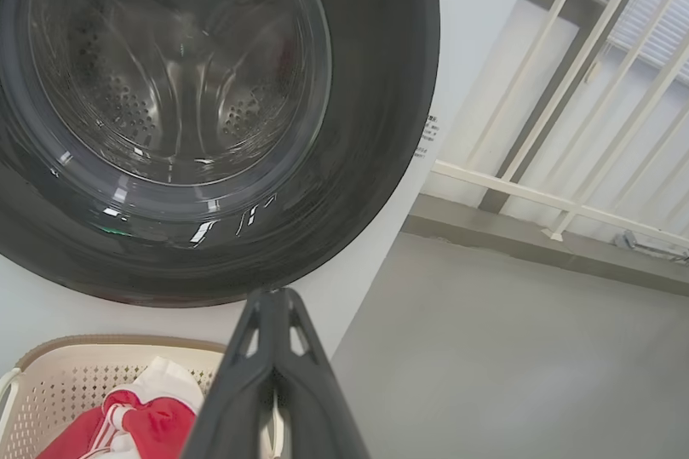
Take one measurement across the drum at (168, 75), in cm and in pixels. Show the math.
Real size ≈ 30.9 cm
Edge pixels: (0, 75), (330, 75)
Apparent size = 330 − 0 = 330 px
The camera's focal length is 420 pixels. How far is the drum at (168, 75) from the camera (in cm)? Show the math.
Depth = focal length × real size / apparent size = 420 × 30.9 / 330 = 39.3 cm
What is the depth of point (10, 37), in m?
0.363
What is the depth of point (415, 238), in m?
1.514
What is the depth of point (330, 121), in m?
0.420
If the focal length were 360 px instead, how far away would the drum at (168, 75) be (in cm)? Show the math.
Depth = focal length × real size / apparent size = 360 × 30.9 / 330 = 33.7 cm
